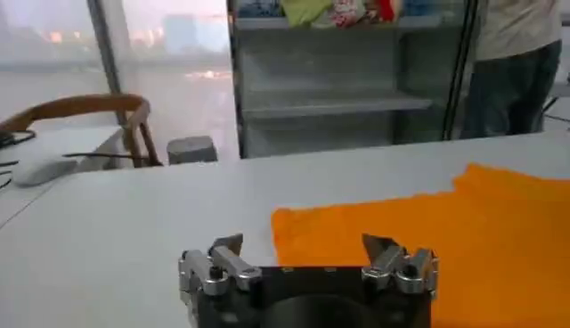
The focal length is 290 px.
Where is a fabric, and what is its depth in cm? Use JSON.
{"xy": [513, 80], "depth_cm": 120.7}
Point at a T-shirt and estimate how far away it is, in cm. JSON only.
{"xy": [521, 27], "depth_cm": 112.6}
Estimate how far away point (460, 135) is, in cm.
140.4
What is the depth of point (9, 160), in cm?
65.3
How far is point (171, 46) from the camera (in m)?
1.652
